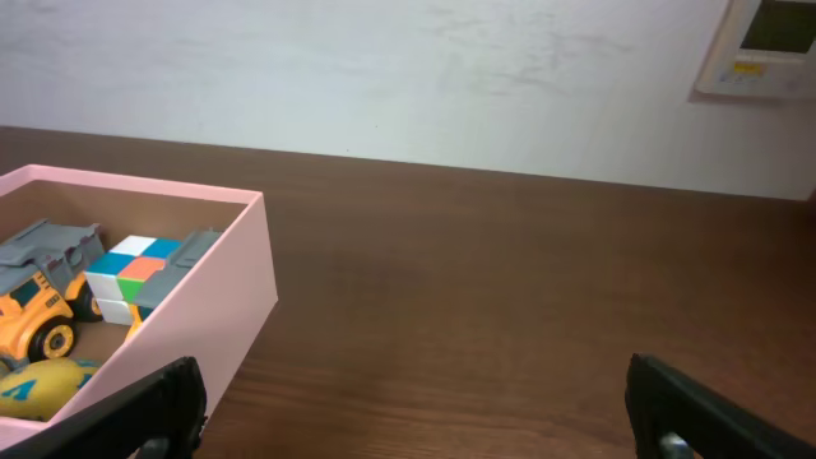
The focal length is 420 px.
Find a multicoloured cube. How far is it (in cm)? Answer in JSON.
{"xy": [134, 260], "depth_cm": 30.2}
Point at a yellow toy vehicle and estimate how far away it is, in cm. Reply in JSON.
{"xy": [46, 255], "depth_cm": 27.5}
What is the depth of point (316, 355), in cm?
30.6
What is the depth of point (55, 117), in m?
0.626
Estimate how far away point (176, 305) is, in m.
0.208
